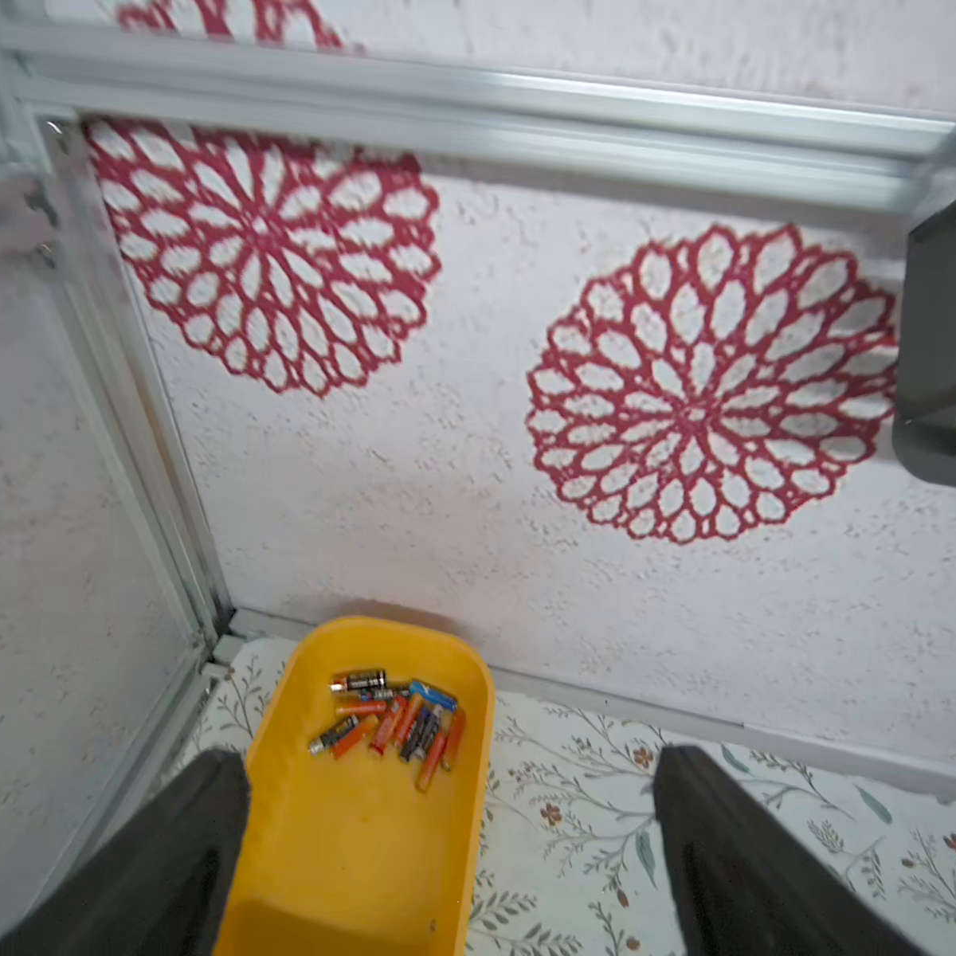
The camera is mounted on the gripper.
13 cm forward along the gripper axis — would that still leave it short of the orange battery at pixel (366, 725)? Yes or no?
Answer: Yes.
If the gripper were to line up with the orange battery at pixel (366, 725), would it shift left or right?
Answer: Left.
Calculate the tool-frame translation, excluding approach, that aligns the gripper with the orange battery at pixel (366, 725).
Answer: Left by 8.0 cm and down by 28.0 cm.
